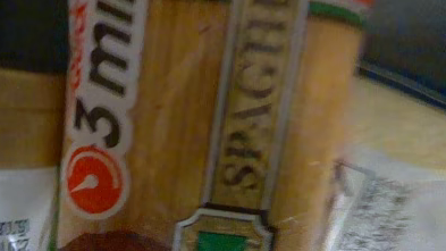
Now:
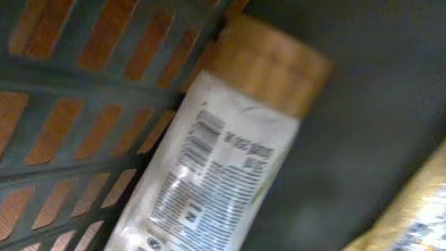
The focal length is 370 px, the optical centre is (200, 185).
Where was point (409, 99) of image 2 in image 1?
hidden
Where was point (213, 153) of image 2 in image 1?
out of view
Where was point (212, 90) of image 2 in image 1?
out of view
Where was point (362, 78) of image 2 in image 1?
hidden
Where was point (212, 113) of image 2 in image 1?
out of view
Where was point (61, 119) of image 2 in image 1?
out of view
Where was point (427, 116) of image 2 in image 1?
hidden
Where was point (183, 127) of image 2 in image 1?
out of view
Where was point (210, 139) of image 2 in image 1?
out of view
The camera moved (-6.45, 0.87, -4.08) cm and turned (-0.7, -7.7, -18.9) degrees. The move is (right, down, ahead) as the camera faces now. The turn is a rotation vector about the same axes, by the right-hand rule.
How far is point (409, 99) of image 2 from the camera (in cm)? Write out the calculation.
In image 1: hidden, so can't triangulate
Estimated depth ≈ 15.9 cm
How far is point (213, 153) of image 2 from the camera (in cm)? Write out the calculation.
In image 1: out of view, so can't triangulate
Estimated depth ≈ 15.0 cm
